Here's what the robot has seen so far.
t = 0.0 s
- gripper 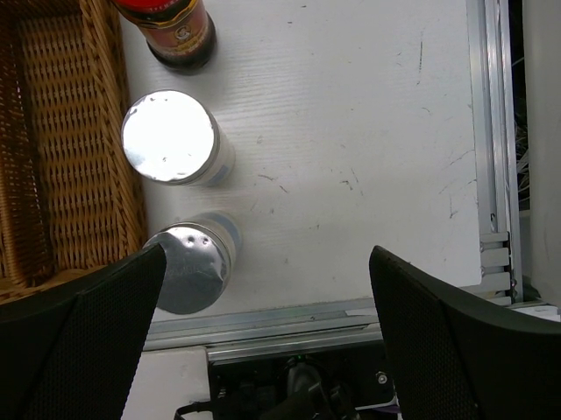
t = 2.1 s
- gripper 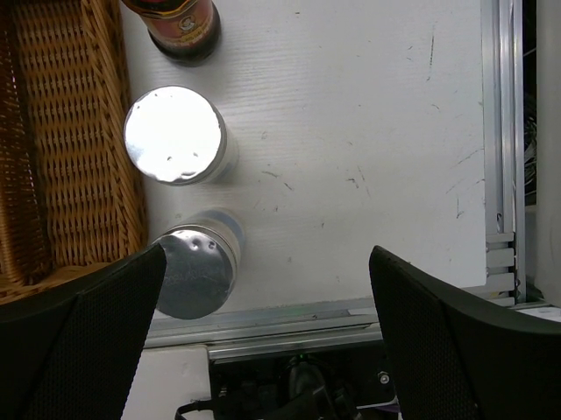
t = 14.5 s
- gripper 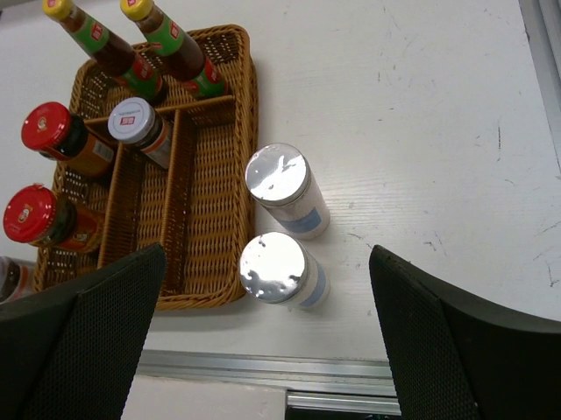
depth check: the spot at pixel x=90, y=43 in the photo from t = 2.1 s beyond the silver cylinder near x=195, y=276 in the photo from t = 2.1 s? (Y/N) Y
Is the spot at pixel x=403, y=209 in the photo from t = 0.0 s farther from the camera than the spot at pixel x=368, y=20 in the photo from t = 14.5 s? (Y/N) N
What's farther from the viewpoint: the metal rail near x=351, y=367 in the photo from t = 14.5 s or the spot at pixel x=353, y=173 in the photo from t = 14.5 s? the spot at pixel x=353, y=173 in the photo from t = 14.5 s
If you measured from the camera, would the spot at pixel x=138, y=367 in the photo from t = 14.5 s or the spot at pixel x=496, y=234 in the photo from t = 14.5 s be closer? the spot at pixel x=496, y=234 in the photo from t = 14.5 s
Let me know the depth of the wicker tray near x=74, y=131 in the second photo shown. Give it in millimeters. 326 mm
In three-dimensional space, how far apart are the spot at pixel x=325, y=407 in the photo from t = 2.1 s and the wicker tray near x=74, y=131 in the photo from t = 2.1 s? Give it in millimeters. 328 mm
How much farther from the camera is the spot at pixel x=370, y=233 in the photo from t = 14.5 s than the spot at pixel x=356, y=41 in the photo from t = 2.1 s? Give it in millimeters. 71 mm
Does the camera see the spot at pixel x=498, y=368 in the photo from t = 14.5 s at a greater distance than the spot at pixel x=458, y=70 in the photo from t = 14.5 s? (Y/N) N
